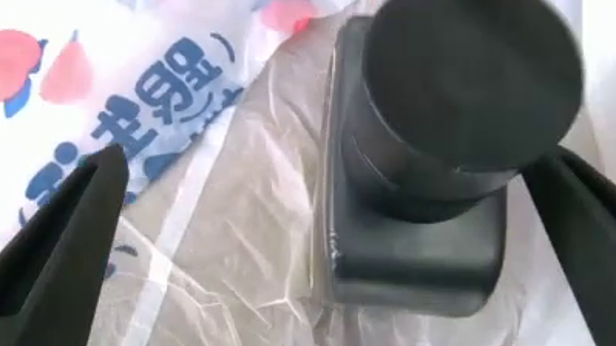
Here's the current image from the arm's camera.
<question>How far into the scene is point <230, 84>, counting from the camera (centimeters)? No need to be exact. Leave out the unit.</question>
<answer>21</answer>
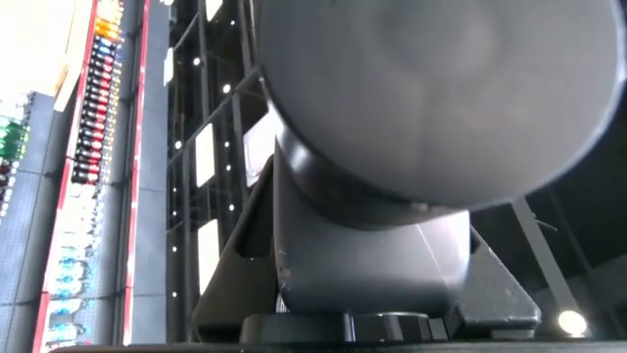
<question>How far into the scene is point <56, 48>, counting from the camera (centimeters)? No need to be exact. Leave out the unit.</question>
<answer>65</answer>
